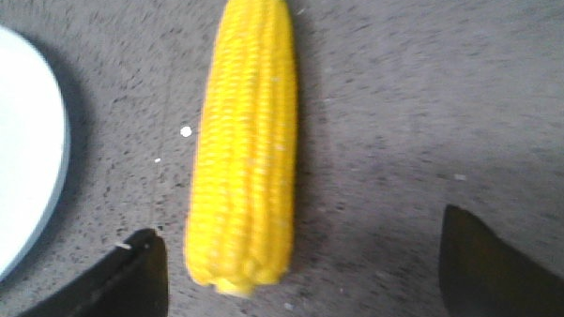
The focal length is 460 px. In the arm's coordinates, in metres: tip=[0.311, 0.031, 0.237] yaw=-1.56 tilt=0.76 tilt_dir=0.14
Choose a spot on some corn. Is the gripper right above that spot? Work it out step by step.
Corn: at (238, 230)
Where the gripper would land: (341, 292)
Offset right in the image ≈ -0.039 m
Offset up in the image ≈ 0.021 m
Image right, in the arm's axes = (cos(yaw), sin(yaw)) = (cos(-1.56), sin(-1.56)) = (0.011, -1.000)
Image up, in the arm's axes = (-sin(yaw), cos(yaw)) = (1.000, 0.011)
Move = offset right × image right + offset up × image up = -0.039 × (0.011, -1.000) + 0.021 × (1.000, 0.011) = (0.021, 0.039) m
Target = tip + move = (0.311, 0.031) + (0.021, 0.039) = (0.332, 0.070) m
Length of the move = √(0.021² + 0.039²) = 0.044 m
Lined up (within 0.02 m)? 0.044 ≥ 0.02, so no
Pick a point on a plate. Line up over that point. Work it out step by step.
Plate: at (34, 127)
Where the gripper would land: (341, 292)
Offset right in the image ≈ -0.172 m
Offset up in the image ≈ 0.095 m
Image right, in the arm's axes = (cos(yaw), sin(yaw)) = (cos(-1.56), sin(-1.56)) = (0.011, -1.000)
Image up, in the arm's axes = (-sin(yaw), cos(yaw)) = (1.000, 0.011)
Move = offset right × image right + offset up × image up = -0.172 × (0.011, -1.000) + 0.095 × (1.000, 0.011) = (0.093, 0.173) m
Target = tip + move = (0.311, 0.031) + (0.093, 0.173) = (0.404, 0.204) m
Length of the move = √(0.093² + 0.173²) = 0.196 m
Lined up before the move (within 0.02 m)? 0.196 ≥ 0.02, so no
